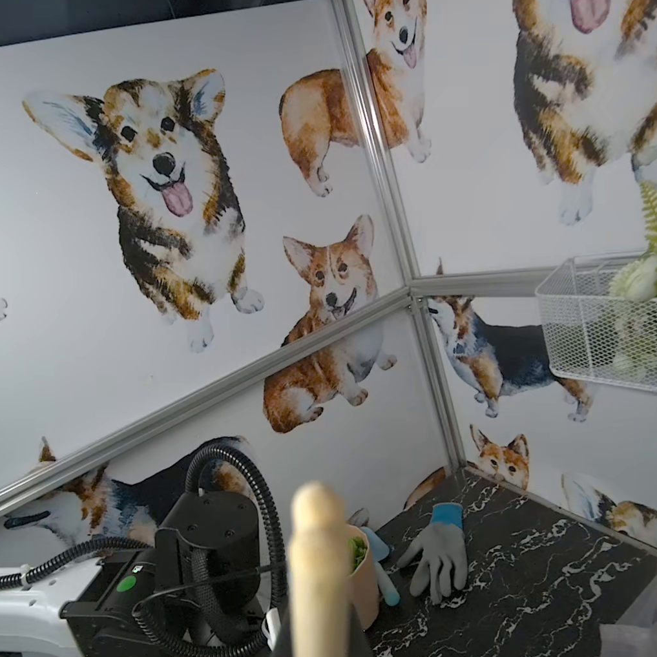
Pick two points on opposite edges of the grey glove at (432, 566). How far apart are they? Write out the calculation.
Actual span ≈ 15.0 cm
Edges: (428, 523), (436, 604)
Span in pixels = √((436 - 428)² + (604 - 523)²) = 81 px
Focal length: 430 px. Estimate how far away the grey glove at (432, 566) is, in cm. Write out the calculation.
Depth = focal length · actual span / span in pixels = 430 · 15.0 / 81 = 79.6 cm
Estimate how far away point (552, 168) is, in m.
0.603
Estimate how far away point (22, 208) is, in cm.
61.5
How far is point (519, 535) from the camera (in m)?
0.790
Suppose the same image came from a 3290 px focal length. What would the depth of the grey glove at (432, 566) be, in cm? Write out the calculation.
Depth = focal length · actual span / span in pixels = 3290 · 15.0 / 81 = 609.3 cm
